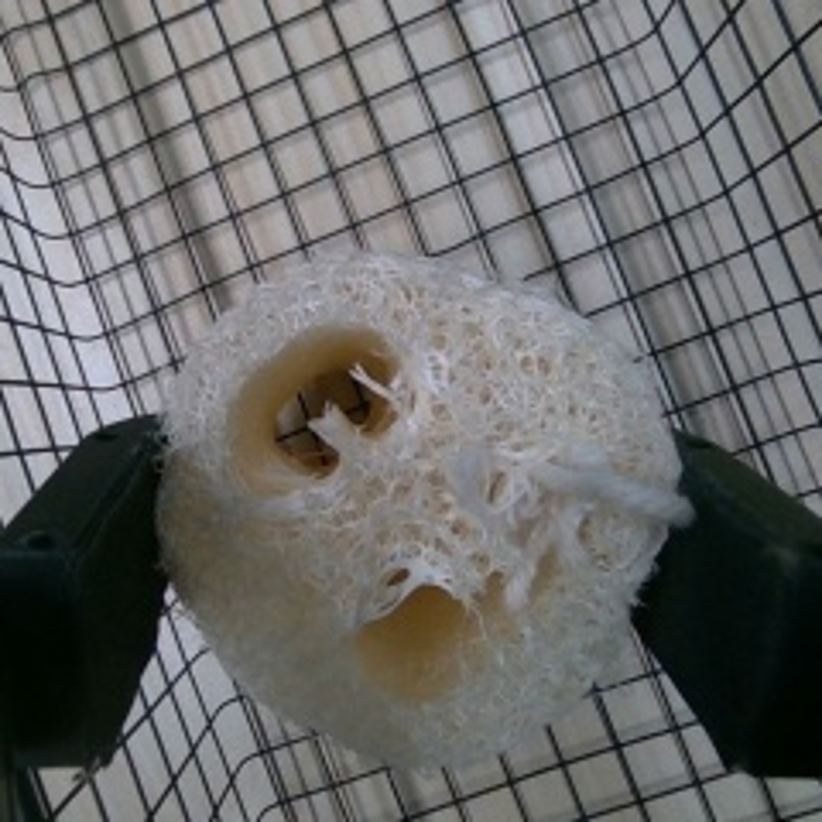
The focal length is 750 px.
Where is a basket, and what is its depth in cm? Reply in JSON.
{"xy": [738, 166], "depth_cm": 16.2}
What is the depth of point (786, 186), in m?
0.16
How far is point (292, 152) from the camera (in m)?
0.17
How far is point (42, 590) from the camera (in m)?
0.07
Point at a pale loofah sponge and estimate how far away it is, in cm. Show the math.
Location: (422, 505)
Edges: (294, 718), (509, 289)
Apparent size = sqrt((509 - 294)^2 + (718 - 289)^2) = 480 px
Physical size ≈ 5.4 cm
Distance from the camera = focal length * physical size / apparent size = 750 * 5.4 / 480 = 8.4 cm
